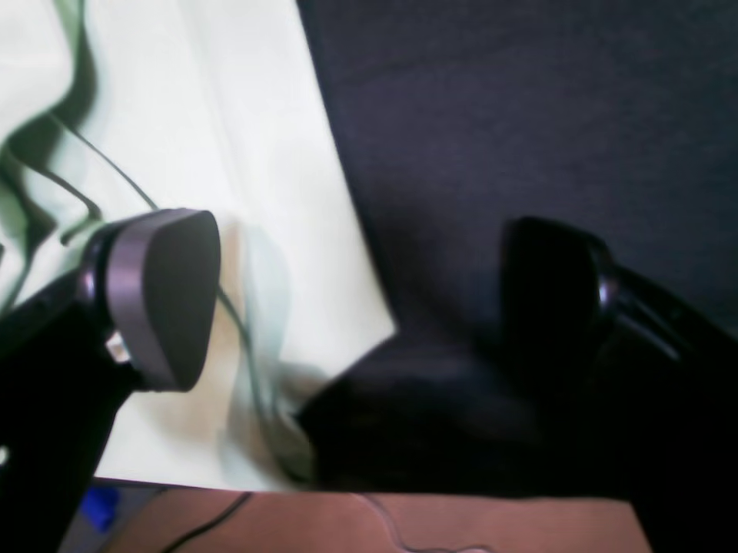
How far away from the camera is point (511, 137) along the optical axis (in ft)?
0.385

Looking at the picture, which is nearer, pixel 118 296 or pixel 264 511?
pixel 118 296

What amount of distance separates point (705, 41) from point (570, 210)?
4.9 centimetres

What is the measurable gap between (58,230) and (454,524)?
0.162m

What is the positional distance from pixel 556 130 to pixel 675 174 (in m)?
0.032

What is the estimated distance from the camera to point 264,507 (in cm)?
16.2

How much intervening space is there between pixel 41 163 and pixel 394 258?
11.0cm

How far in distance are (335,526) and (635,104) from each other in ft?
0.551

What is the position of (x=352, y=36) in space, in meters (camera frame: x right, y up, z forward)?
(-0.005, 0.068, 0.119)

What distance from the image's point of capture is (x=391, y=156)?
0.409ft

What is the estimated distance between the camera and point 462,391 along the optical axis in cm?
13.6

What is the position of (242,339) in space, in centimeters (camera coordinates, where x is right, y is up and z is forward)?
(-4.5, -2.2, 14.7)

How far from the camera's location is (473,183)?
12.2 cm

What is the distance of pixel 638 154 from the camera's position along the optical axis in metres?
0.112

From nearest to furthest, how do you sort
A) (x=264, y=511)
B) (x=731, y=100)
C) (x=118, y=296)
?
1. (x=118, y=296)
2. (x=731, y=100)
3. (x=264, y=511)

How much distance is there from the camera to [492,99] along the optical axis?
11.6 cm

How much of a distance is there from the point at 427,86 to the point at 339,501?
14.4 cm

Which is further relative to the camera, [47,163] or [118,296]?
[47,163]

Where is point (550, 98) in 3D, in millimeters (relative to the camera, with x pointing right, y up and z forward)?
(48, 48, 113)

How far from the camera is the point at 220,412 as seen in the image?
0.502 ft

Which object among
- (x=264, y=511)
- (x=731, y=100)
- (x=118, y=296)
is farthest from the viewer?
(x=264, y=511)

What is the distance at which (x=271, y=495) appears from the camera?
0.519 feet

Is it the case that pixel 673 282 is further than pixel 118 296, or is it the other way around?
pixel 673 282
